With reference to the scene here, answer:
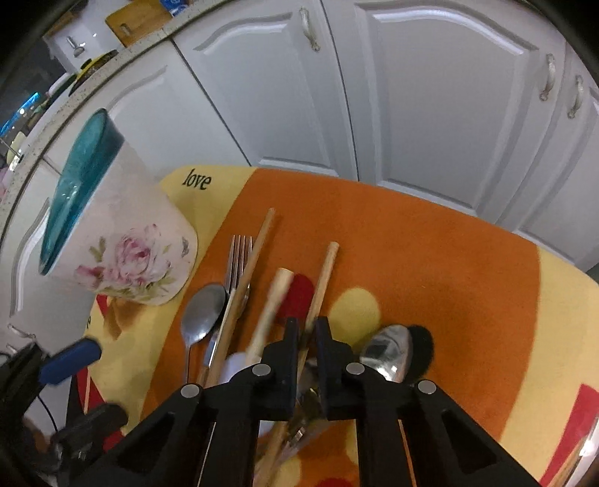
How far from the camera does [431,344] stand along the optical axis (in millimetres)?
110

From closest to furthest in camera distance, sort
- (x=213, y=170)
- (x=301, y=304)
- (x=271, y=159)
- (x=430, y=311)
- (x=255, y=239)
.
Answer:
(x=430, y=311) → (x=301, y=304) → (x=255, y=239) → (x=213, y=170) → (x=271, y=159)

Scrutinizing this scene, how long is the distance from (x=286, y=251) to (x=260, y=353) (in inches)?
2.79

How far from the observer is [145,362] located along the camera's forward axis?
0.515 ft

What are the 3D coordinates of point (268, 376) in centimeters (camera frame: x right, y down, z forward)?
(-1.2, 4.0, 7.6)

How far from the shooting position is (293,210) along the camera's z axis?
6.82 inches

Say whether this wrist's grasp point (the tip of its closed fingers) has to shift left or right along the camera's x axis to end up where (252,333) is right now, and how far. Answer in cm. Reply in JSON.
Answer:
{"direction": "left", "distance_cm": 3.3}

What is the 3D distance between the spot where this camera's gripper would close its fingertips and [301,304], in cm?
1.8

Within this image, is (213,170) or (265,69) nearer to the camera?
(213,170)

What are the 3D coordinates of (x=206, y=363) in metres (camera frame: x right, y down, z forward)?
(-0.064, 0.066, 0.136)

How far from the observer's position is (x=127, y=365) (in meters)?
0.161

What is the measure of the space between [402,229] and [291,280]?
0.082 m

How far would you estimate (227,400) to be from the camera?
0.208ft

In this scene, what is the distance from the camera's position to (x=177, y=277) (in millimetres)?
165

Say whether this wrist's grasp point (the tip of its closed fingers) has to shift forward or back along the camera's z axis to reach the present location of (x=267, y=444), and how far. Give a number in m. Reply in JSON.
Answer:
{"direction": "back", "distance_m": 0.027}

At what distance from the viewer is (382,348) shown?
4.53 inches

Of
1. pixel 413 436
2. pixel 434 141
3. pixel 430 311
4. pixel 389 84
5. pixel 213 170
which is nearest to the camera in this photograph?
pixel 413 436

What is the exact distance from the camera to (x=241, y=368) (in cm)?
12.8

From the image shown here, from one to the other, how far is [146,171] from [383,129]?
506 millimetres

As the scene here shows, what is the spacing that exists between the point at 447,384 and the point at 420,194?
601mm

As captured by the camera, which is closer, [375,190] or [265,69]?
[375,190]

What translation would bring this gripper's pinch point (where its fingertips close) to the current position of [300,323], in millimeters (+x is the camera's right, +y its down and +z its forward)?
(-2, -2, 8)

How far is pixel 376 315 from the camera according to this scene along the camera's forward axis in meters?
0.127

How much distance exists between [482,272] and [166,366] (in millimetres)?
241

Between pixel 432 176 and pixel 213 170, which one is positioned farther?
pixel 432 176

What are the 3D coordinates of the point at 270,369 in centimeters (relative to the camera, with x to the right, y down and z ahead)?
(-1.1, 3.9, 7.9)

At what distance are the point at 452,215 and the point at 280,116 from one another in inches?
23.18
